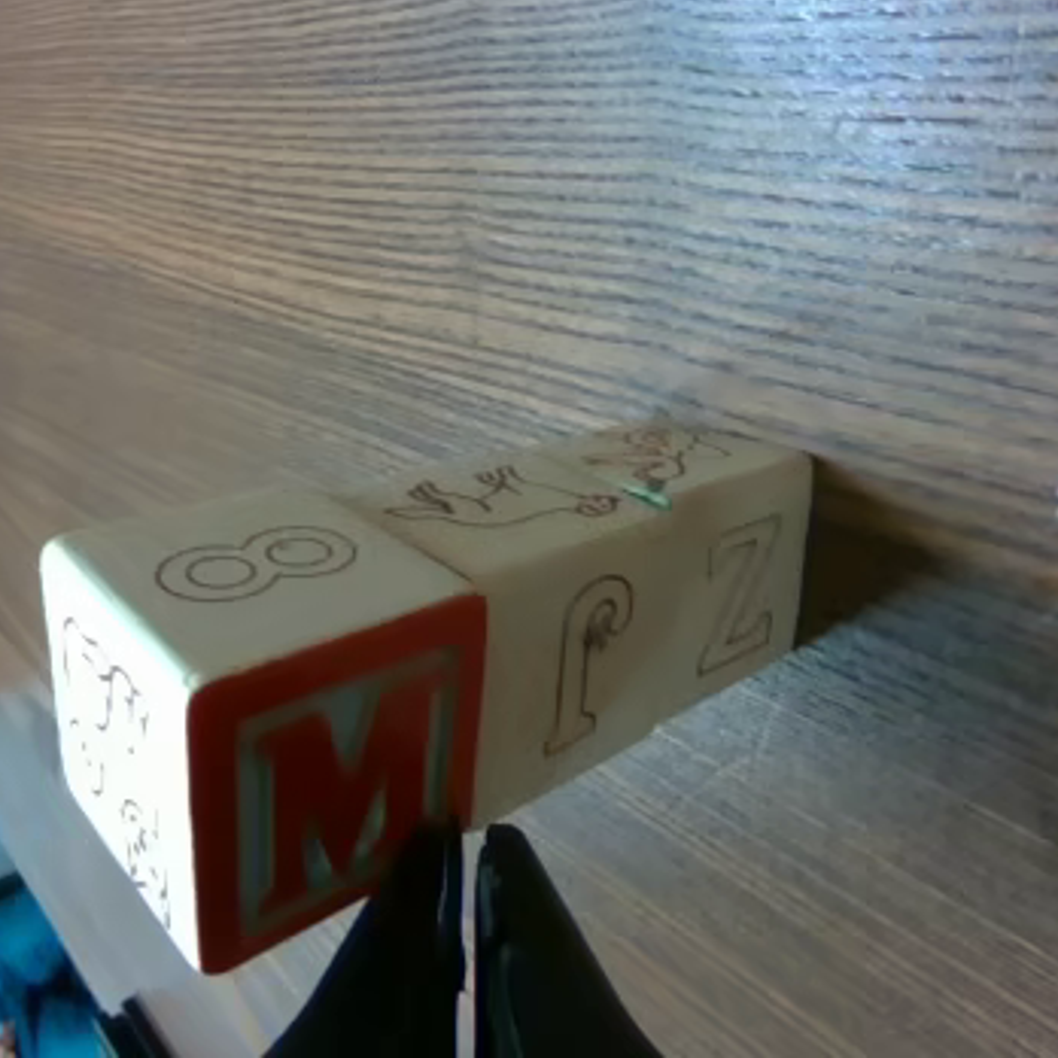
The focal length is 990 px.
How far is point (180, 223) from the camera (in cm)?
25.3
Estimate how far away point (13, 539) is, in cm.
44.6
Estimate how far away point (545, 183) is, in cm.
15.6
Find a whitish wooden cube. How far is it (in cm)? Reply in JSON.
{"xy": [266, 633], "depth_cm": 7.9}
